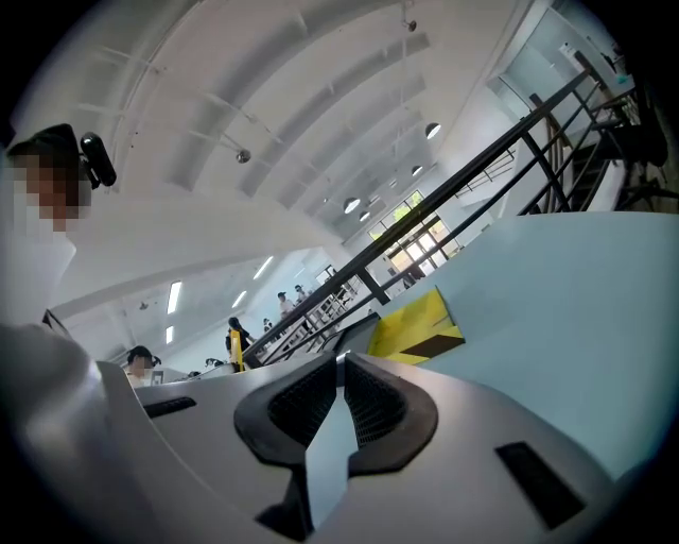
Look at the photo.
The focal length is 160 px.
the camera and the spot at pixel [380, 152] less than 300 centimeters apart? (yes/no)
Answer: No.
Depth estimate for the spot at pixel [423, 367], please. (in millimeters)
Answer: Approx. 261 millimeters.
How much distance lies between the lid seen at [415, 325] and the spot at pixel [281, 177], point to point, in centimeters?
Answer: Approx. 417.6 centimeters.
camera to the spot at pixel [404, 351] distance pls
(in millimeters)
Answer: Approx. 293 millimeters.
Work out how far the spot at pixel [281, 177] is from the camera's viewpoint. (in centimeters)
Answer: Approx. 340.9 centimeters.
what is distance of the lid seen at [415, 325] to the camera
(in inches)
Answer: Approx. 15.5 inches.
